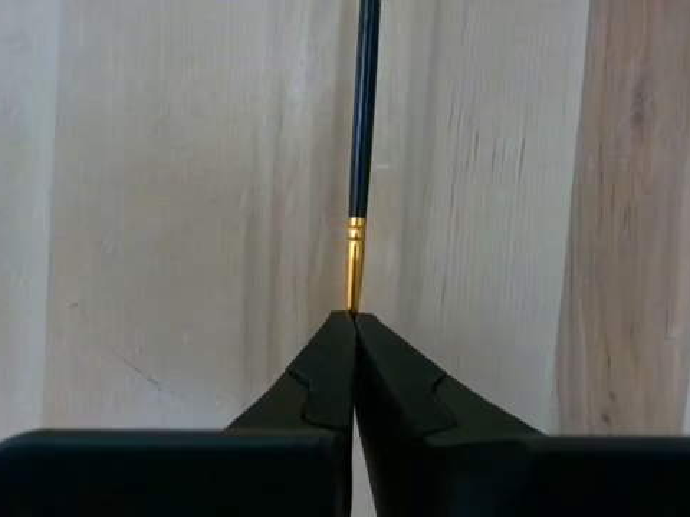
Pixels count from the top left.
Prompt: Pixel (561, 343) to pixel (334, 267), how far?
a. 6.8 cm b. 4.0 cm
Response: a. 6.8 cm

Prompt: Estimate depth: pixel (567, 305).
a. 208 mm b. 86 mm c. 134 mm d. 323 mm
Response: c. 134 mm

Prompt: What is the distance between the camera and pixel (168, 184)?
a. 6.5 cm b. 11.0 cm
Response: b. 11.0 cm

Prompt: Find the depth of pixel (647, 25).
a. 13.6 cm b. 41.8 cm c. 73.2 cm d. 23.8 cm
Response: a. 13.6 cm

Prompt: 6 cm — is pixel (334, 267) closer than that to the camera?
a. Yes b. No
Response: b. No

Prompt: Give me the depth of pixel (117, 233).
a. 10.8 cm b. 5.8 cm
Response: a. 10.8 cm

